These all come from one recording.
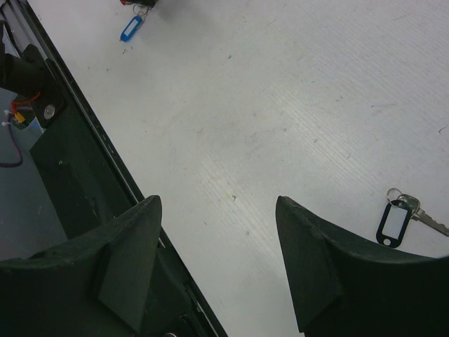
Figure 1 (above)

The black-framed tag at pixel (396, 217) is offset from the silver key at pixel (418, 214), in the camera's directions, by 1.6 cm to the left, 0.4 cm down and 0.7 cm forward.
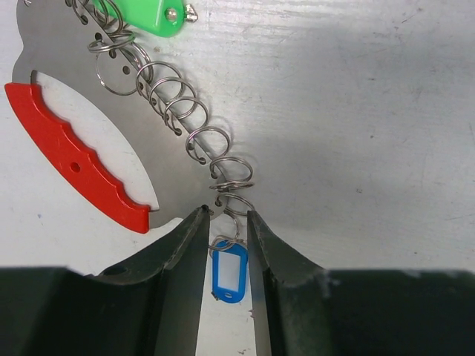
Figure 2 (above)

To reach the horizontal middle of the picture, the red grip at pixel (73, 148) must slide right.
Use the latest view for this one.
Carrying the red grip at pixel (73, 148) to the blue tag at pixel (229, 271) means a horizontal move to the right in the frame.
